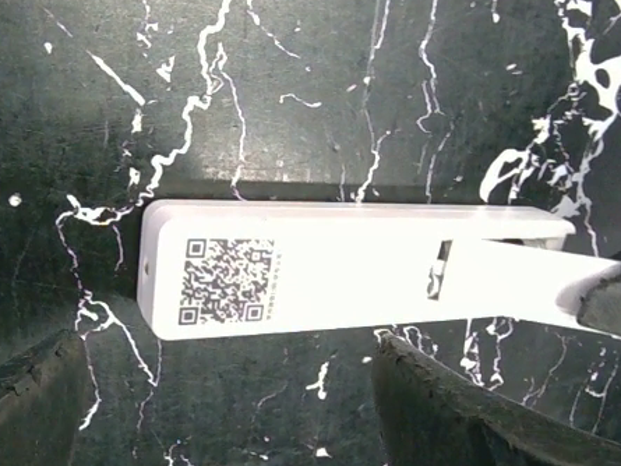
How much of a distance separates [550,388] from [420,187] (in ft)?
0.452

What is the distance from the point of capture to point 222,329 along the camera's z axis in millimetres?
168

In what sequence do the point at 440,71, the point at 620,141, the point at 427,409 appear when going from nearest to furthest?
the point at 427,409
the point at 440,71
the point at 620,141

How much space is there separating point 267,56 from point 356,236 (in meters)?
0.056

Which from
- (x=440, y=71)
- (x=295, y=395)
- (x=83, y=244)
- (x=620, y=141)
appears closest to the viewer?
(x=83, y=244)

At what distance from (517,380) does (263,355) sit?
0.129 metres

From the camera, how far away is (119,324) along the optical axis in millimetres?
175

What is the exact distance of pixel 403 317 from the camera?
0.199 m

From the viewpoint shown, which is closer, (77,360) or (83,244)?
(77,360)

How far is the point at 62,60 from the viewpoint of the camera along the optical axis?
0.144 meters

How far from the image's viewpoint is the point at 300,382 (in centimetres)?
21.6

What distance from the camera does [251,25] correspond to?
163 mm

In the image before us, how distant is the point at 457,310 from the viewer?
20.5 centimetres

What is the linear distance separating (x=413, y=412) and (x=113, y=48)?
11.1 centimetres

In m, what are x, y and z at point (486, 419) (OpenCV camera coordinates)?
(0.026, 0.028, 0.092)

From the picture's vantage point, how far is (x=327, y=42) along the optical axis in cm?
17.5

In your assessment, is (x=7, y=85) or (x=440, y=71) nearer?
(x=7, y=85)

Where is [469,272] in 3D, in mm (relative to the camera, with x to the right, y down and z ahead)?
(50, 13, 199)

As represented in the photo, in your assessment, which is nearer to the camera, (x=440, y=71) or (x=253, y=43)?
(x=253, y=43)

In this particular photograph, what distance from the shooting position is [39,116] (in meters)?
0.145

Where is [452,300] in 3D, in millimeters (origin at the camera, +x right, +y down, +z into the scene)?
(46, 22, 202)

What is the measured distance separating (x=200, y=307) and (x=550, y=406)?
202 mm

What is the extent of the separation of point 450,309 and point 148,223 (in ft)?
0.338
